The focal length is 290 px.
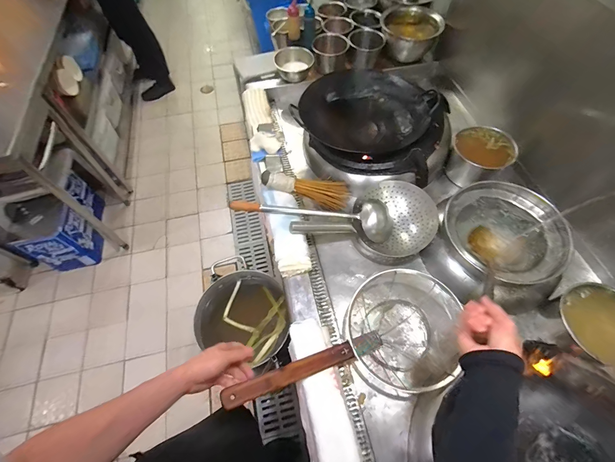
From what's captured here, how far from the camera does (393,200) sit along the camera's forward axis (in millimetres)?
960

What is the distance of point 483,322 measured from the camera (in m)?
0.472

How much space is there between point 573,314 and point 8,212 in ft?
7.504

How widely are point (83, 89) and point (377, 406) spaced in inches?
88.74

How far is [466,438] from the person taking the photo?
0.364 metres

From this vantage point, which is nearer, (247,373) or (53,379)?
(247,373)

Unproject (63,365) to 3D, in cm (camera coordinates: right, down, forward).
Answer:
(-119.4, 66.0, 143.6)

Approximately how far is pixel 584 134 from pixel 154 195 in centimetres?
220.0

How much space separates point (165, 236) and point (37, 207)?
59.8cm

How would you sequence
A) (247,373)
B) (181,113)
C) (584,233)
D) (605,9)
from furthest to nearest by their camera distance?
1. (181,113)
2. (605,9)
3. (584,233)
4. (247,373)

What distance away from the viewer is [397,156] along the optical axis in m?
0.966

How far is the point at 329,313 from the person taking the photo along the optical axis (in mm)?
856

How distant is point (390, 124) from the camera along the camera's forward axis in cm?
111.6

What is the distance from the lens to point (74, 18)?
1.638 m

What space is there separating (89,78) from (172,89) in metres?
0.693

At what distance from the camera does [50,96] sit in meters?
1.355

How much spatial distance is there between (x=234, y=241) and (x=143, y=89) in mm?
1625

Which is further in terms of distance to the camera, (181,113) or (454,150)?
(181,113)

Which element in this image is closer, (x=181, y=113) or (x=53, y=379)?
(x=53, y=379)

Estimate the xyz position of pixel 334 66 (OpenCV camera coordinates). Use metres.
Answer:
(0.122, -0.735, 1.309)

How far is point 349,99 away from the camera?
3.668 feet

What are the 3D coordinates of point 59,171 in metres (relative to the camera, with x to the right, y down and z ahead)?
(-1.215, -0.290, 1.438)

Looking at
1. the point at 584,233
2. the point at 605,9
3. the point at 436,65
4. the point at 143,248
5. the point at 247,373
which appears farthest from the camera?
the point at 143,248
